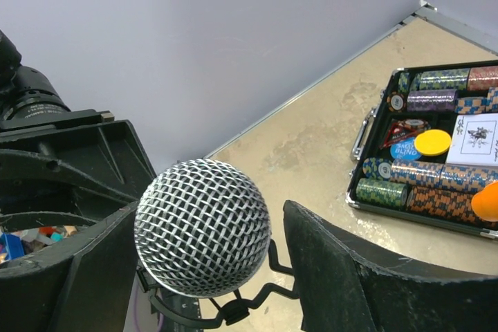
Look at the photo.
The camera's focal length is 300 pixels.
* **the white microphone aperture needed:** 5 cm
